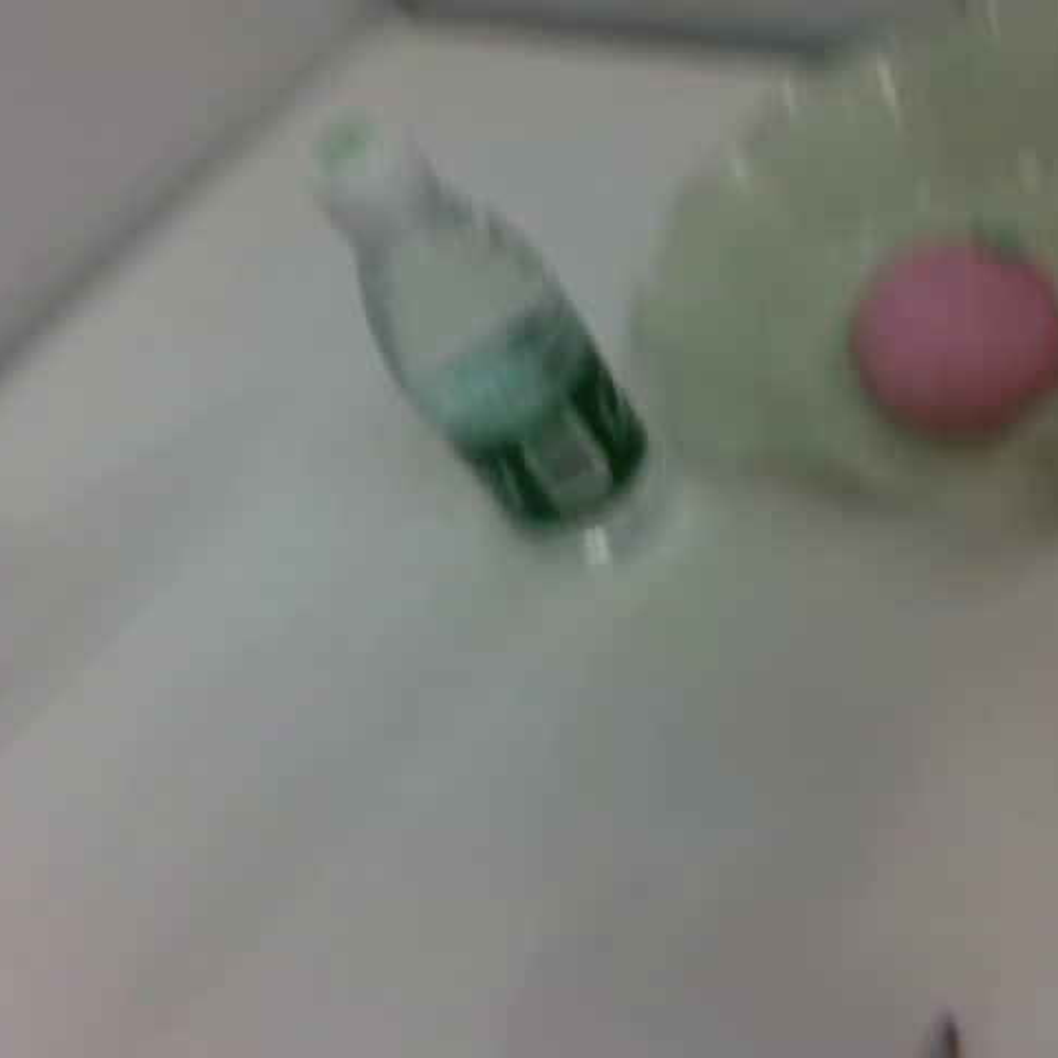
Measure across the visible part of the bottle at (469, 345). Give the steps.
Actual size ≈ 5.7 cm
Opposite edges: (405, 388), (559, 286)
Size in the image = √((559 − 405)² + (388 − 286)²) = 185 px
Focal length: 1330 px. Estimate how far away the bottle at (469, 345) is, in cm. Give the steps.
Depth = focal length × actual size ÷ size in the image = 1330 × 5.7 ÷ 185 = 41.0 cm
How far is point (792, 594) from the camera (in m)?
0.43
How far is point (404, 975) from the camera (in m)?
0.41
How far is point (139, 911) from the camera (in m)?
0.48
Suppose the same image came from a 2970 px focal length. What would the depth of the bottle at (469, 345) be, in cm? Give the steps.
Depth = focal length × actual size ÷ size in the image = 2970 × 5.7 ÷ 185 = 91.5 cm
